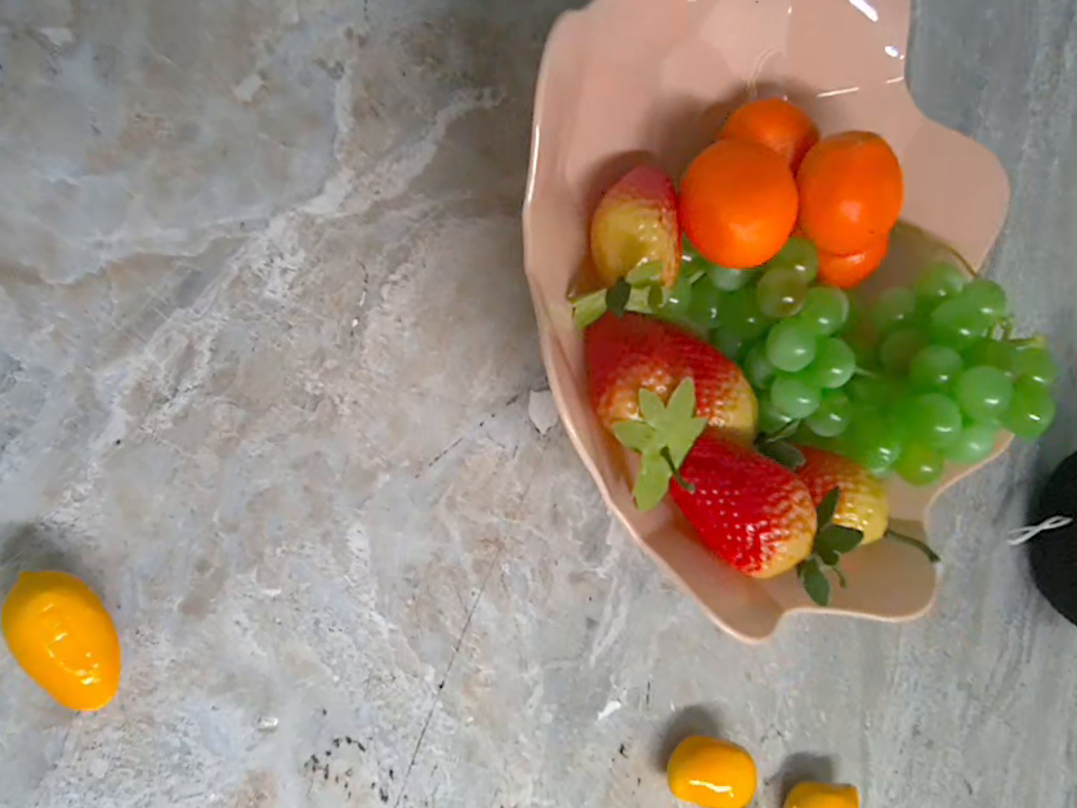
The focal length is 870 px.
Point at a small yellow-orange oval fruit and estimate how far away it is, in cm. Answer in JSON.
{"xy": [58, 628], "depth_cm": 22.4}
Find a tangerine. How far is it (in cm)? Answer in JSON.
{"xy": [736, 183], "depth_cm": 30.8}
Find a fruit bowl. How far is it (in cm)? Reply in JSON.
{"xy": [710, 27], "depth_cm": 33.3}
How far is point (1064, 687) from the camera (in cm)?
49.8
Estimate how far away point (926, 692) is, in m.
0.44
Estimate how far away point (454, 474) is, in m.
0.31
